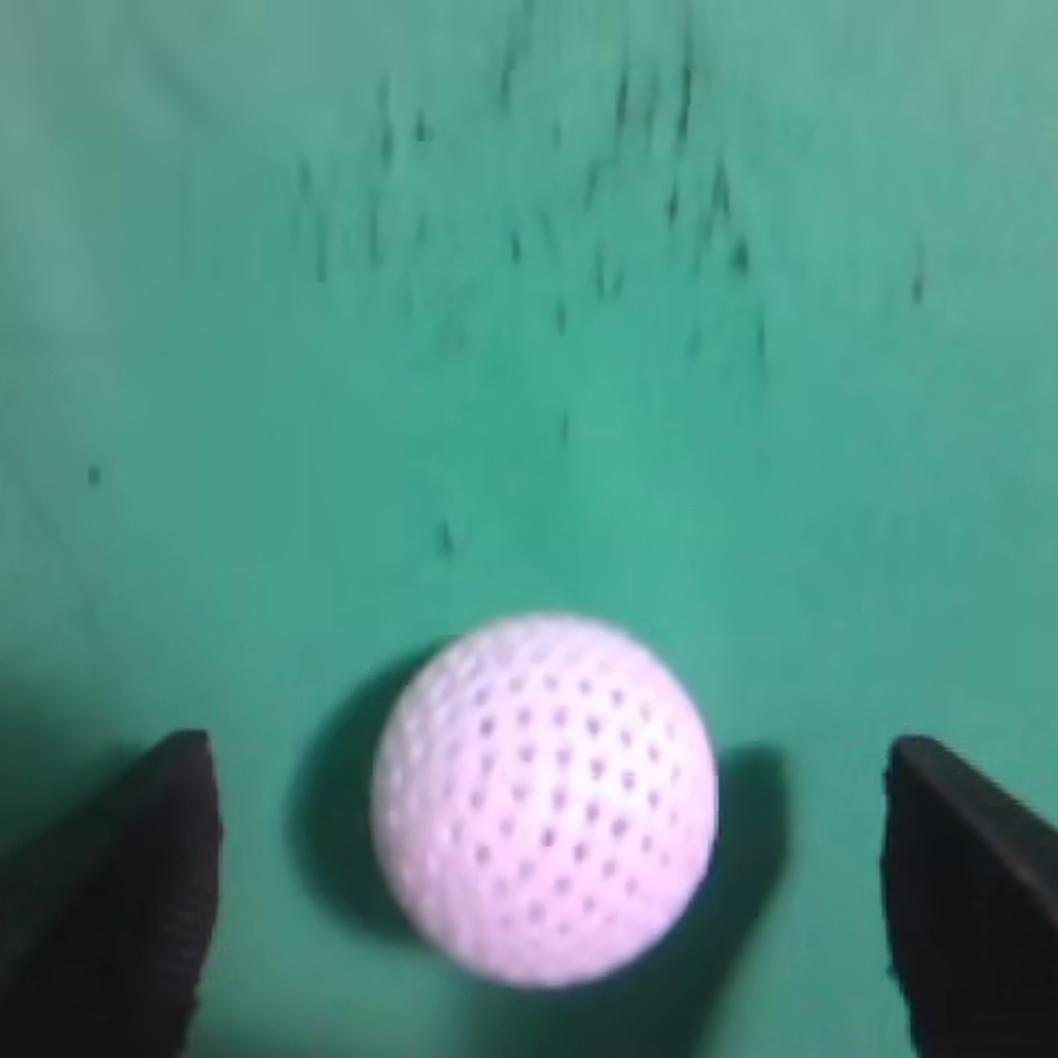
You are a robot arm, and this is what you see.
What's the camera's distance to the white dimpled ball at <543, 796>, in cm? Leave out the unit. 11.8
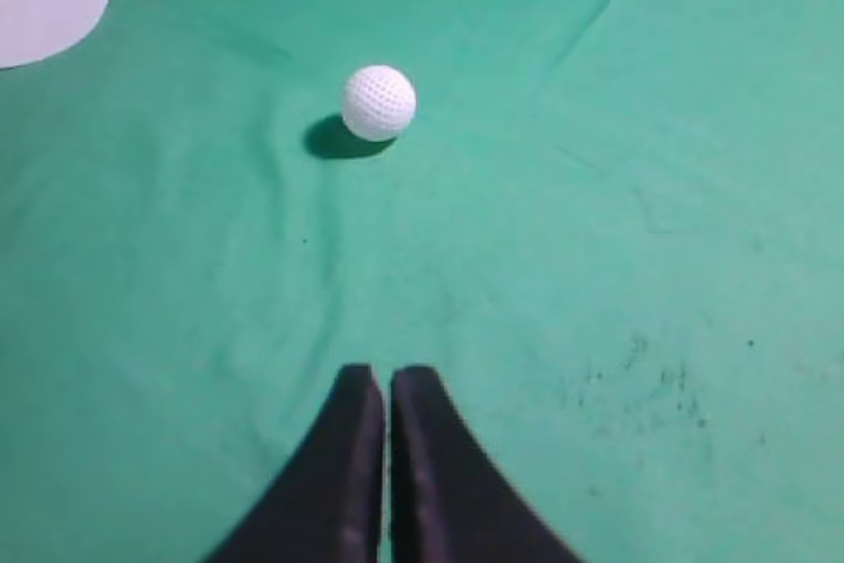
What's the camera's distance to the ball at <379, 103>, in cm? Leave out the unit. 45.4
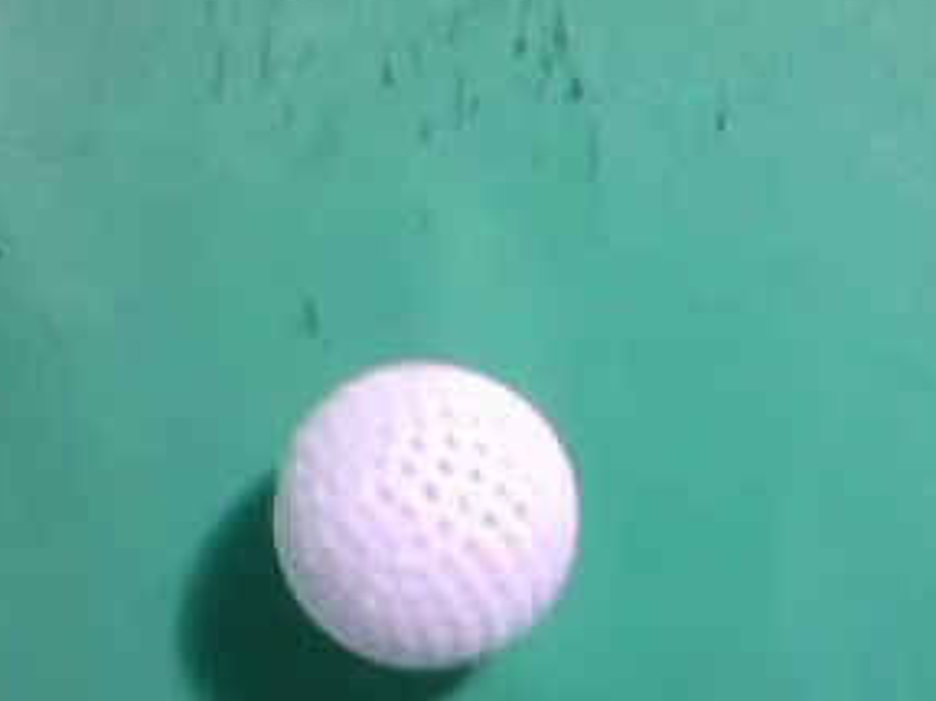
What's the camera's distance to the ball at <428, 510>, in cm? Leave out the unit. 19.7
